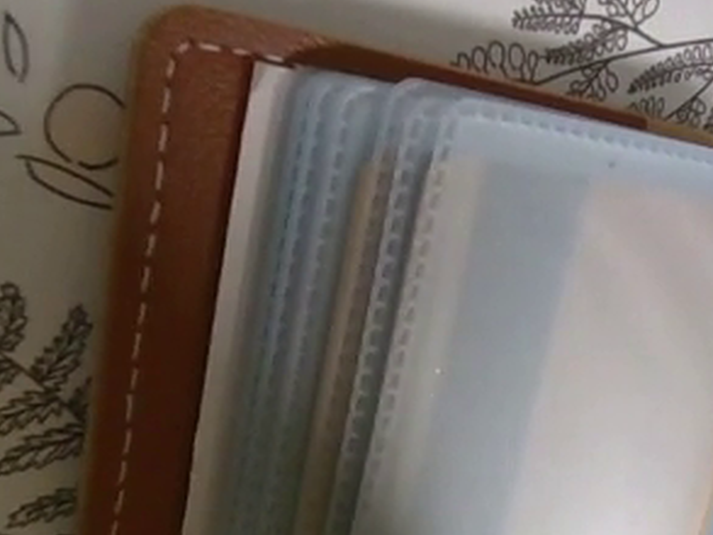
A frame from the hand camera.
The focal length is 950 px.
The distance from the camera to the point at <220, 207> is 89 millimeters.
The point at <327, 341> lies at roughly 95 millimeters from the camera.
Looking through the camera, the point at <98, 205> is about 86 millimeters away.
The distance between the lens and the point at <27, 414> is 87 millimeters.
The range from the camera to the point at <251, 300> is 92 millimeters.
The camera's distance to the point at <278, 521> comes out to 97 millimeters.
